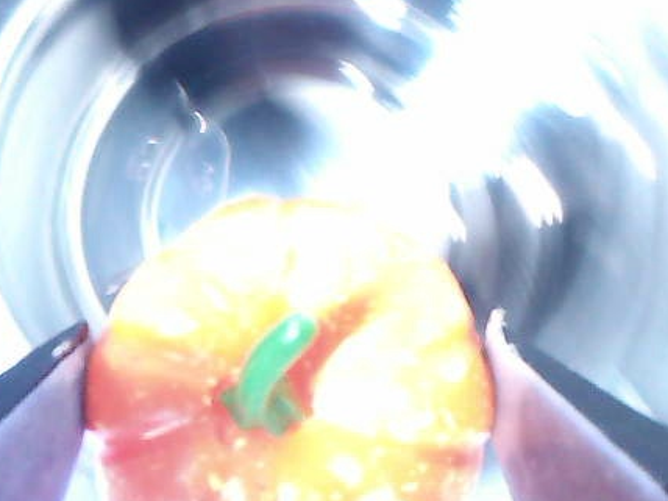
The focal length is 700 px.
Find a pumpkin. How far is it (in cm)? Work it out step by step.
Pixel: (292, 419)
Endpoints: (86, 389), (492, 389)
Span in the image = 492 - 86 = 406 px
Physical span ~ 6.9 cm
Distance from the camera = focal length * physical span / span in the image = 700 * 6.9 / 406 = 11.9 cm
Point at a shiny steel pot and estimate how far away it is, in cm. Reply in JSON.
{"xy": [247, 99], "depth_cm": 31.8}
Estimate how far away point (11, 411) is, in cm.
10.0
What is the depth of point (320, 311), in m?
0.120
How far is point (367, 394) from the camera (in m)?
0.116
